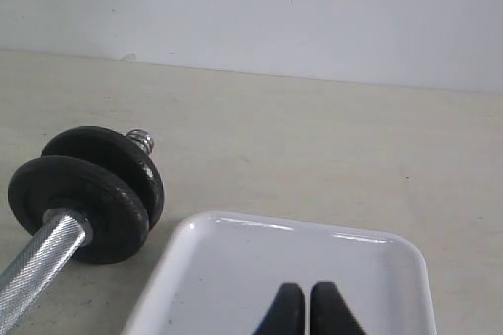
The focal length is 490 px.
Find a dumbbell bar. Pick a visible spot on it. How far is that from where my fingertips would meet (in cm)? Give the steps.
Where the fingertips would meet: at (311, 313), depth ≈ 12.0 cm
Dumbbell bar: at (89, 200), depth ≈ 31.2 cm
Ahead = object depth − fingertip depth = 31.2 − 12.0 = 19.2 cm
Right of the fingertips ≈ -14.2 cm
Down from the fingertips ≈ -2.1 cm
Total distance = √(ahead² + right² + down²) = √(19.2² + (-14.2)² + (-2.1)²) = 24.0 cm
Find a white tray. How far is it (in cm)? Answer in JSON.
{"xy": [224, 264], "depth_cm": 37.0}
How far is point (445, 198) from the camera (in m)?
0.469
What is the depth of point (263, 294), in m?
0.348
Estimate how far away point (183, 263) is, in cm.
36.6
